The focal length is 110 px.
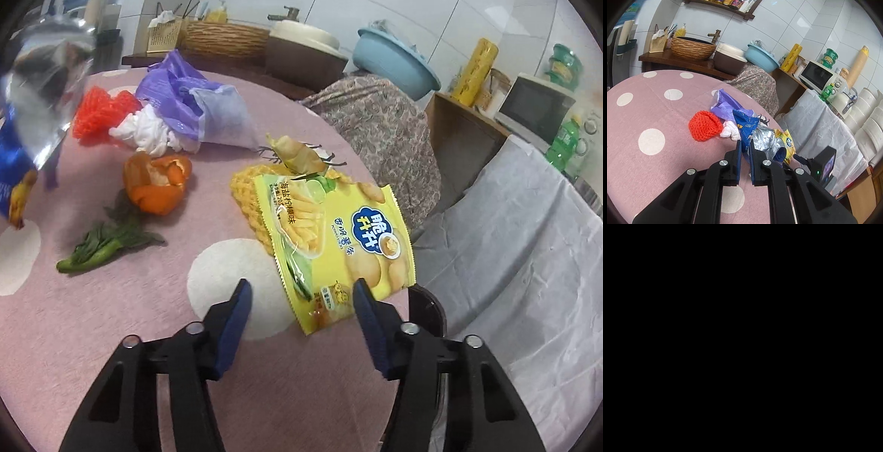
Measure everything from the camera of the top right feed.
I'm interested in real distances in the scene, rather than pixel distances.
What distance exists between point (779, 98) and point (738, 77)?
71.3cm

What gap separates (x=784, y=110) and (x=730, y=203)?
1.111 metres

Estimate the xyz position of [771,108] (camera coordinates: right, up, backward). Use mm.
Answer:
(255, 70, -1024)

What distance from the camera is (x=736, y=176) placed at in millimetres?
69

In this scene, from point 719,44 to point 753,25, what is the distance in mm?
422

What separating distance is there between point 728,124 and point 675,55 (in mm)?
695

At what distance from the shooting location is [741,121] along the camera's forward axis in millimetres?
147

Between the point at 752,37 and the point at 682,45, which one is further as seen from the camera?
the point at 752,37

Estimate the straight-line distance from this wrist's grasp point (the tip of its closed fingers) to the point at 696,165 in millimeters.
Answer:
131

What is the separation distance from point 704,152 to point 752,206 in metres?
0.161

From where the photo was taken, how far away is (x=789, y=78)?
1.153 metres

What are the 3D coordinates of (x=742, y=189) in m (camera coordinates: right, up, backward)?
(-0.006, -0.159, -0.186)

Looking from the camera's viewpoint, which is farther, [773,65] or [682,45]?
[773,65]

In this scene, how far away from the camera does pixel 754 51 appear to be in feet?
2.413

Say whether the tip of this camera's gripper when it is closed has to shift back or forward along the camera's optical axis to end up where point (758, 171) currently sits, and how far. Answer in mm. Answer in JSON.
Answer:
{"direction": "back", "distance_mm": 57}

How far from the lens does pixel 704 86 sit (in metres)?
0.424

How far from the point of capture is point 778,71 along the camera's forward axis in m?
1.228

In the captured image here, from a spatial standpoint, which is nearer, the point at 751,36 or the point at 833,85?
the point at 833,85

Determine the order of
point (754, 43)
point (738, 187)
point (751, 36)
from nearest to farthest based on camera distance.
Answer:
1. point (738, 187)
2. point (754, 43)
3. point (751, 36)

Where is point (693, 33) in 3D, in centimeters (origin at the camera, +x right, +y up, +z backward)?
(-51.7, 82.1, -70.8)

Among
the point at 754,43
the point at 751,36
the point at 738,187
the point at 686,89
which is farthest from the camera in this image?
the point at 751,36

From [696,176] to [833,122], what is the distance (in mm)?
726

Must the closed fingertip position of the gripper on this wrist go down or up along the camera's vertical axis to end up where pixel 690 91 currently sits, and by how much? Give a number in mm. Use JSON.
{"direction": "up", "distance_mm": 126}

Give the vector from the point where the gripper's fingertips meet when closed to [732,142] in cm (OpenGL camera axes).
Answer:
(-3.5, -3.7, -14.6)

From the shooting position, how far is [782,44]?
1.003 metres

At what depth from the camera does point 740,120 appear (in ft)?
0.490

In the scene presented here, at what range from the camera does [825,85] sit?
63.3cm
